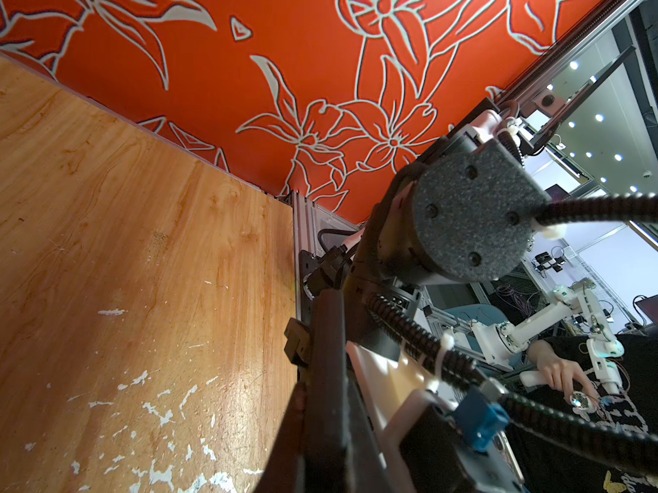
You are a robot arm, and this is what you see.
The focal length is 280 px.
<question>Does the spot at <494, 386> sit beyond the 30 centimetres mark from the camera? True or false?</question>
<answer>false</answer>
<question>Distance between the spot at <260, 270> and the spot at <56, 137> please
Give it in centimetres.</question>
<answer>~39.6 centimetres</answer>
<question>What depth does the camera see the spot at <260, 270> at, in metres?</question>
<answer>~0.565 metres</answer>
